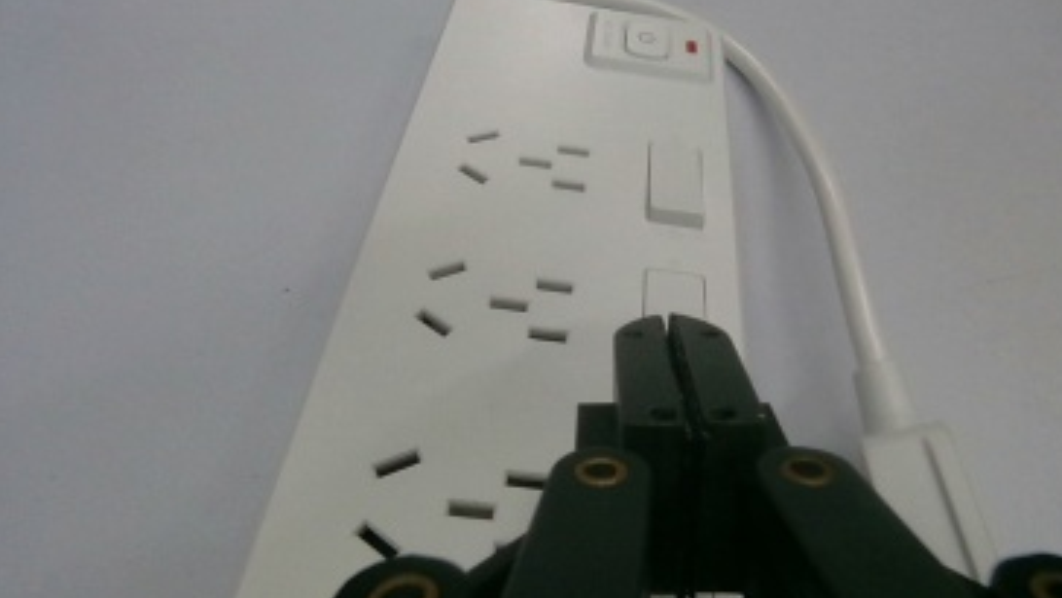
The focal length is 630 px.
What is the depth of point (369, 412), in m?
0.12
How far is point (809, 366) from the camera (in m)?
0.16
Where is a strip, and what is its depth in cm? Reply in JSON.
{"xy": [494, 290], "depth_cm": 13.3}
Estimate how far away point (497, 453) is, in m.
0.11
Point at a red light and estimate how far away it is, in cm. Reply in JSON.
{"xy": [690, 45], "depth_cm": 19.0}
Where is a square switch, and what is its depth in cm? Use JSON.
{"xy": [675, 182], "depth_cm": 15.6}
